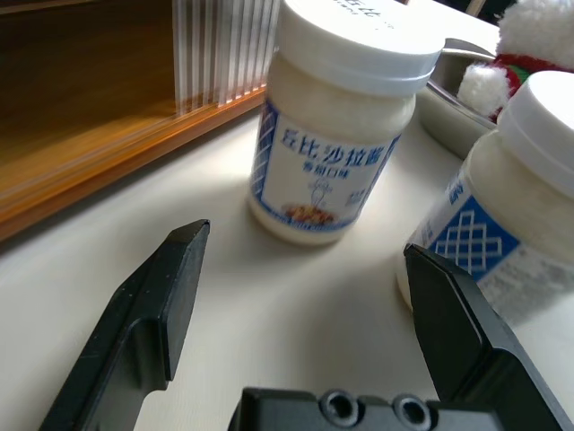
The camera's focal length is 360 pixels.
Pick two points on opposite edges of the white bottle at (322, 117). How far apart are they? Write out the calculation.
Actual size: about 5.2 cm
Opposite edges: (264, 107), (400, 132)
Size in the image = sqrt((400 - 264)^2 + (132 - 107)^2) = 138 px
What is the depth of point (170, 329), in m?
0.071
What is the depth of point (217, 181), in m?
0.180
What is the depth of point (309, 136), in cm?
12.6
